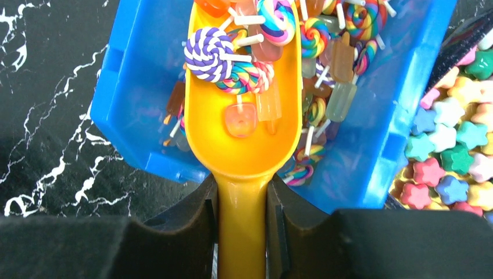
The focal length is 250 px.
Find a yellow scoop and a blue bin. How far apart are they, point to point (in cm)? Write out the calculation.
Yellow scoop: at (243, 161), depth ≈ 12.4 cm
Blue bin: at (142, 63), depth ≈ 14.1 cm
Difference across the image ≈ 7.8 cm
Depth difference = 14.1 − 12.4 = 1.7 cm
Total distance = √(difference across the image² + depth difference²) = √(7.8² + 1.7²) = 8.0 cm
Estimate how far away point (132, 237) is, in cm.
3.9
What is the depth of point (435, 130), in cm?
20.6
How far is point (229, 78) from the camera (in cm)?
13.4
